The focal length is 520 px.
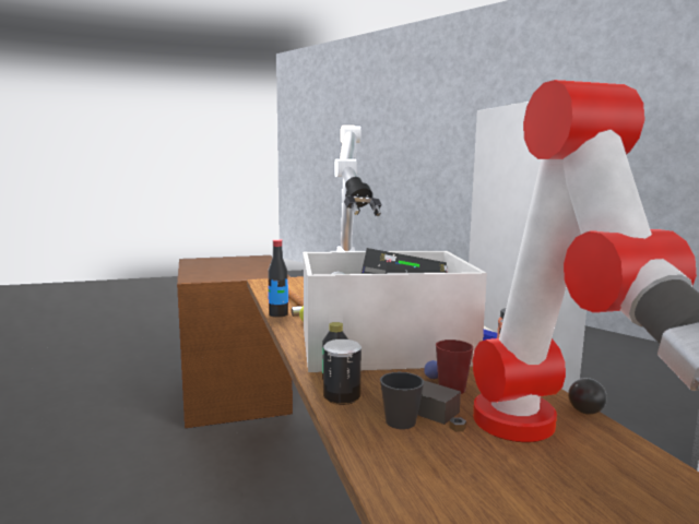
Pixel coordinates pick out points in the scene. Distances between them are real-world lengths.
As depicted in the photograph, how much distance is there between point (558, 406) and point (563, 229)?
0.41 metres

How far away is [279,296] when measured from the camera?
1.55m

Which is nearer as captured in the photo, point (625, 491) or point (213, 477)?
point (625, 491)

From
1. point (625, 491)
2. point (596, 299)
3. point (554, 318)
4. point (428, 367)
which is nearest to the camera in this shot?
point (596, 299)

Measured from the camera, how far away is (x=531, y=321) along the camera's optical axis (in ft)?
2.73

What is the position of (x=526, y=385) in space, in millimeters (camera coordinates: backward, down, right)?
(-864, 208, 297)

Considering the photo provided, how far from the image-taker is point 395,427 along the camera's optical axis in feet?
2.98

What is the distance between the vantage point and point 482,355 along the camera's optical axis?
0.92 meters

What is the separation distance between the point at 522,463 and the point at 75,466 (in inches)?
76.18

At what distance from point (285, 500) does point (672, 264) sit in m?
1.63

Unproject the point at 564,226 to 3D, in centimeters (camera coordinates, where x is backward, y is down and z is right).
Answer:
(-76.1, -5.2, 31.7)

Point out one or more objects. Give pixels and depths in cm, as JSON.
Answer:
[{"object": "can", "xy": [342, 371], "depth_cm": 98.1}, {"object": "cup", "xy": [401, 401], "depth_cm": 88.9}, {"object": "ball", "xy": [588, 395], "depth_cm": 94.2}]

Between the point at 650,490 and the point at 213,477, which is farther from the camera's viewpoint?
the point at 213,477

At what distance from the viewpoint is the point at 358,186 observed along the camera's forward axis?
152.9cm

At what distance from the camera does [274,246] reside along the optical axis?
1535 millimetres

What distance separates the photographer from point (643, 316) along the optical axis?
2.049 feet

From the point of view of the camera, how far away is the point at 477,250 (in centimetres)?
276.7

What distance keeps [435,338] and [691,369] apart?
0.65 meters
